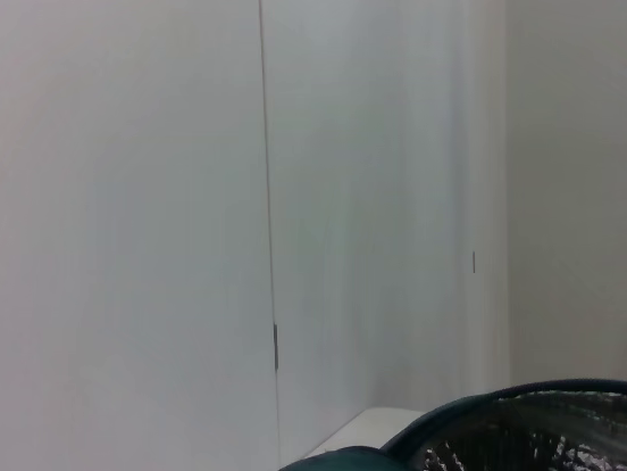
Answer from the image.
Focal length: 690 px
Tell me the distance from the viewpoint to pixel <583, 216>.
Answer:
Estimated at 155.8 centimeters.
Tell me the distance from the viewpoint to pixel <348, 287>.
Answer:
Estimated at 78.1 centimeters.
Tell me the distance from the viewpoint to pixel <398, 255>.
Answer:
Estimated at 92.8 centimeters.
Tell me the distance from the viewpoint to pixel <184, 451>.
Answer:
Estimated at 51.0 centimeters.
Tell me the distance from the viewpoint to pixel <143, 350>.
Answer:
Estimated at 47.1 centimeters.
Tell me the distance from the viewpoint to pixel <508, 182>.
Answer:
Estimated at 162.1 centimeters.
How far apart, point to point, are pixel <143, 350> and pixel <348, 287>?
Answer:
I get 34.7 centimeters.
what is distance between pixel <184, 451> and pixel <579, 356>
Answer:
I'd say 127.7 centimeters.
